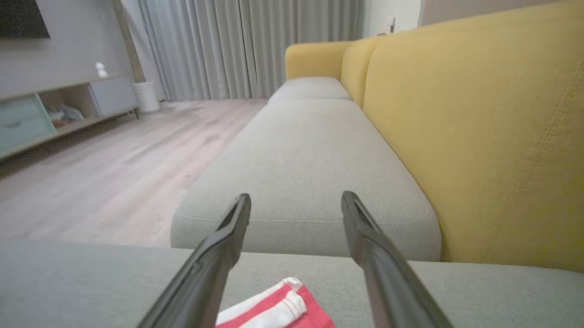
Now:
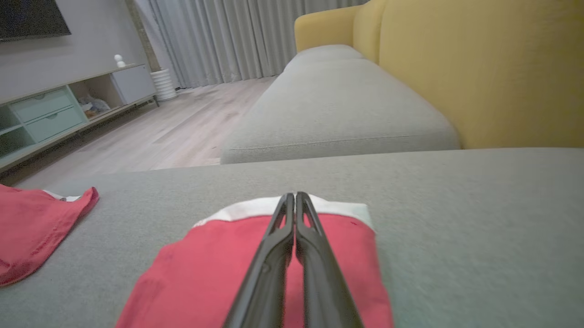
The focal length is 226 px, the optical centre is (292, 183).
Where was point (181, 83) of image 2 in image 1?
[167, 95]
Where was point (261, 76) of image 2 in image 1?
[249, 97]
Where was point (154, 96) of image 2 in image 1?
[134, 108]
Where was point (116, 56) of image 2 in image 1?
[97, 64]
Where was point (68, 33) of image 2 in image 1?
[47, 36]
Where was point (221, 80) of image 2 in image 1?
[209, 97]
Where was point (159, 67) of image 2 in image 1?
[143, 78]
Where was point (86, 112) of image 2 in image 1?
[56, 122]
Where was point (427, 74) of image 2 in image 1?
[409, 138]
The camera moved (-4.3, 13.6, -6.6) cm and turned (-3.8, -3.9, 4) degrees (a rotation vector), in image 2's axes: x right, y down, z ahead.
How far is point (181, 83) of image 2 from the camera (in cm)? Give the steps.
Same point in image 1: (167, 95)
Lens distortion: small
Without the rotation = (167, 95) rotated by (3.8, 3.9, -4) degrees = (177, 89)
Parallax in y = 89 - 83 = 6 px, too small to triangulate
Depth ≈ 357.9 cm
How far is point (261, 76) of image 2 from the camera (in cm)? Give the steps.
Same point in image 1: (249, 97)
Lens distortion: small
Without the rotation = (249, 97) rotated by (3.8, 3.9, -4) degrees = (257, 83)
Parallax in y = 83 - 76 = 7 px, too small to triangulate
Depth ≈ 342.8 cm
